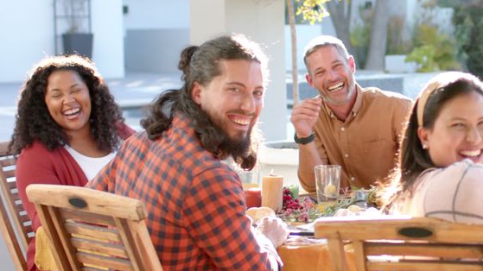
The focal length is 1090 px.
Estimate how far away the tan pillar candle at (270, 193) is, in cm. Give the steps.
Edge pixels: (275, 175), (274, 212)
True span: about 11.7 cm
Span in pixels = sqrt((275 - 274)^2 + (212 - 175)^2) = 37 px
Depth = focal length * true span / span in pixels = 1090 * 11.7 / 37 = 344.7 cm
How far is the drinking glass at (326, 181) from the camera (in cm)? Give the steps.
Edge pixels: (327, 164), (327, 202)
True span: about 12.4 cm
Span in pixels = 202 - 164 = 38 px
Depth = focal length * true span / span in pixels = 1090 * 12.4 / 38 = 355.7 cm
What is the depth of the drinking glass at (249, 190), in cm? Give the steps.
Edge pixels: (248, 170), (252, 207)
True span: about 11.9 cm
Span in pixels = sqrt((252 - 248)^2 + (207 - 170)^2) = 37 px
Depth = focal length * true span / span in pixels = 1090 * 11.9 / 37 = 350.6 cm
